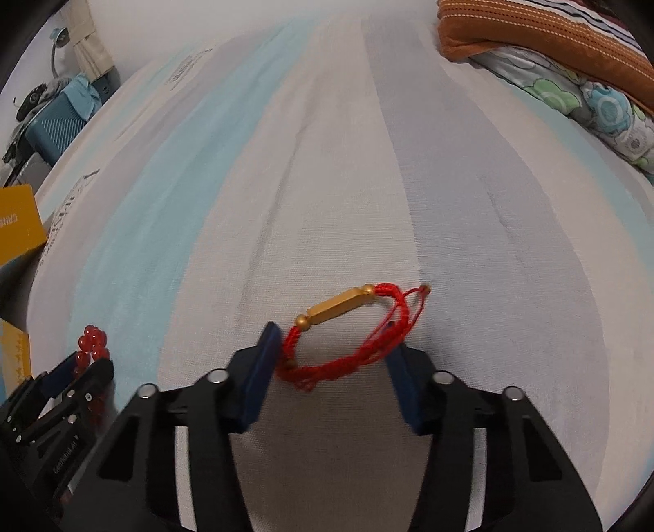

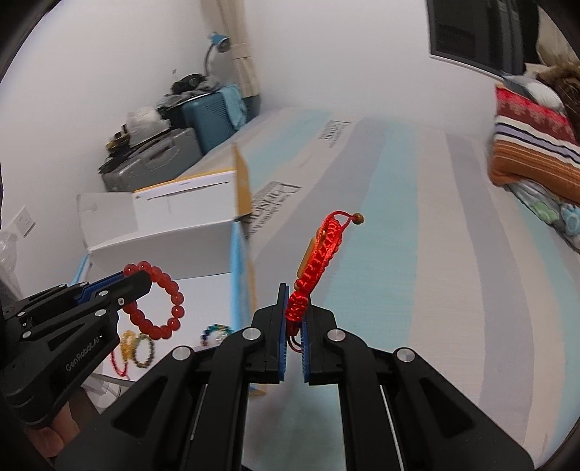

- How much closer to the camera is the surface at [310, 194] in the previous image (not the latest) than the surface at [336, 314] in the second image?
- 6.2 in.
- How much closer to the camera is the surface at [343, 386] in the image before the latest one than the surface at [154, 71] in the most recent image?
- 25.0 in.
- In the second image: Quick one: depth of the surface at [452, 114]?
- 31.1 in.
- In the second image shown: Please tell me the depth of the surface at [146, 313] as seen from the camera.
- 13.3 in.
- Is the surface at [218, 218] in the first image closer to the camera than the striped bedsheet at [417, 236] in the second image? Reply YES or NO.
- YES.
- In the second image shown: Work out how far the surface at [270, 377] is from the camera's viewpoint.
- 2.4 in.
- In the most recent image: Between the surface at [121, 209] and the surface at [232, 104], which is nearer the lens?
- The surface at [121, 209].
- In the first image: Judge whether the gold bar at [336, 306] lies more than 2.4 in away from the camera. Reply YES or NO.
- YES.
